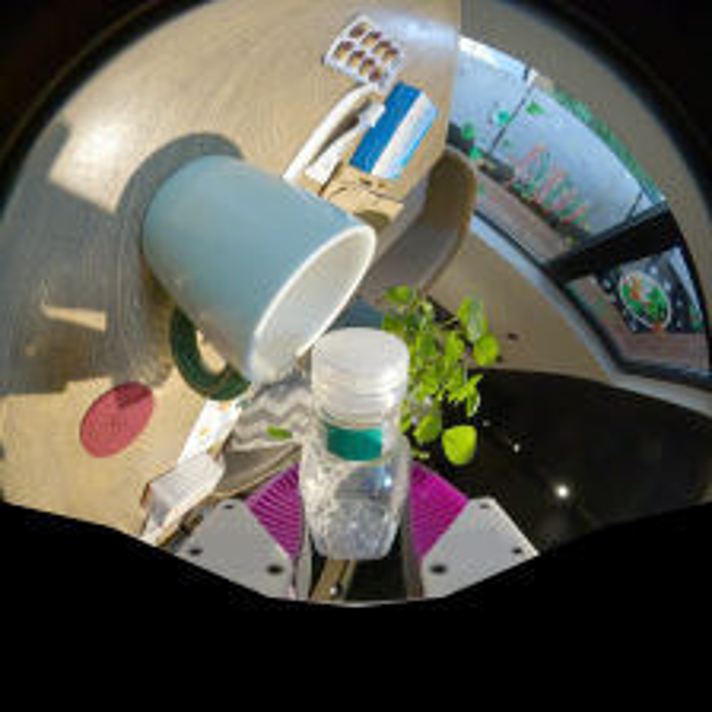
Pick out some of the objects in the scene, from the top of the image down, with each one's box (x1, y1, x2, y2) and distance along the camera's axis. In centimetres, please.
- beige chair: [356, 149, 477, 305], 132.2 cm
- light blue mug: [143, 156, 375, 400], 8.2 cm
- gray zigzag cushion: [226, 369, 312, 451], 117.5 cm
- beige chair: [213, 442, 302, 499], 121.7 cm
- white small box: [143, 455, 222, 528], 34.1 cm

